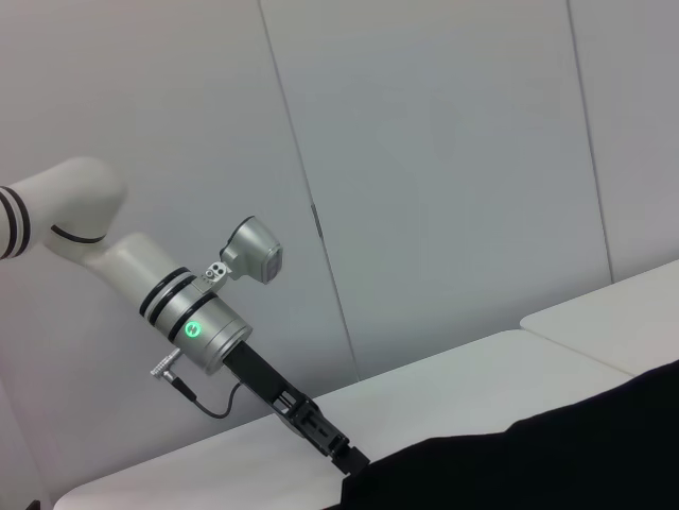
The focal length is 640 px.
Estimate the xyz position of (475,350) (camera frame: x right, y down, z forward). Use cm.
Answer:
(16.4, 11.7, 81.4)

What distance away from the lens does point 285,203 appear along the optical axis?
821mm

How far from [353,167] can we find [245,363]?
354 mm

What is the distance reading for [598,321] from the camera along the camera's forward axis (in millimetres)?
801

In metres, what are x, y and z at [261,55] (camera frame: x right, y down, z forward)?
(-0.102, -0.242, 0.775)

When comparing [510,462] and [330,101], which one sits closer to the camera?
[510,462]

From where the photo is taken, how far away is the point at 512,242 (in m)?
0.89

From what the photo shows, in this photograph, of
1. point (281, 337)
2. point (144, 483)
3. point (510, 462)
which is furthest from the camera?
point (281, 337)

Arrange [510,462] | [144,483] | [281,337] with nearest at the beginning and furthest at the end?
[510,462]
[144,483]
[281,337]

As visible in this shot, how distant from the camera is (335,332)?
2.845ft

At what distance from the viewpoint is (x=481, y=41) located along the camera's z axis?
0.83 m

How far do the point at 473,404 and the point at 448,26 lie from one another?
464mm

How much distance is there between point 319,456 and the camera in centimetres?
66.6

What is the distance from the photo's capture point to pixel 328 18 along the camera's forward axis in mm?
782

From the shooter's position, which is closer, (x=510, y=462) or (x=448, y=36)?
(x=510, y=462)

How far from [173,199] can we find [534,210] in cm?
48.1

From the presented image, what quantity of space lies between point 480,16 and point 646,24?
0.771 ft

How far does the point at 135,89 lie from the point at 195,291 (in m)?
0.32

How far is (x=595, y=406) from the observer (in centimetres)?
60.6

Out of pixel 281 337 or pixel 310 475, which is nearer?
pixel 310 475

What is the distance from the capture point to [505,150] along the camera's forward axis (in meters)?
0.86

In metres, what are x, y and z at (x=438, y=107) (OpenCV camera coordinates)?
(0.120, -0.193, 0.833)

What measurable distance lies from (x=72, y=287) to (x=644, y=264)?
778 millimetres
